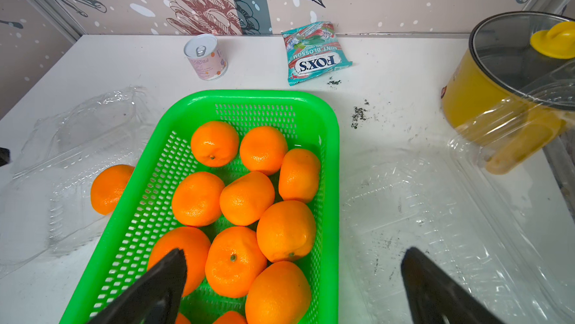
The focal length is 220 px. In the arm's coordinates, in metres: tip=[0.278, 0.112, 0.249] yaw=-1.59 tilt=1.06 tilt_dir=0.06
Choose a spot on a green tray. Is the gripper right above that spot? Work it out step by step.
Green tray: pixel (253, 96)
Where the gripper would land: (314, 279)
Error right in the image ~ -0.083 m
Error up in the image ~ 0.223 m
Image right, in the arm's axes = (cos(yaw), sin(yaw)) = (cos(-1.59), sin(-1.59)) = (-0.019, -1.000)
Image up, in the arm's axes = (-sin(yaw), cos(yaw)) = (1.000, -0.019)
Move = error right * image right + error up * image up = -0.083 * (-0.019, -1.000) + 0.223 * (1.000, -0.019) = (0.225, 0.079) m
Target = tip + move = (0.278, 0.112) + (0.225, 0.079) = (0.503, 0.191) m
Length of the move = sqrt(0.225**2 + 0.079**2) = 0.238 m
Lined up (within 0.02 m)? 0.238 >= 0.02, so no
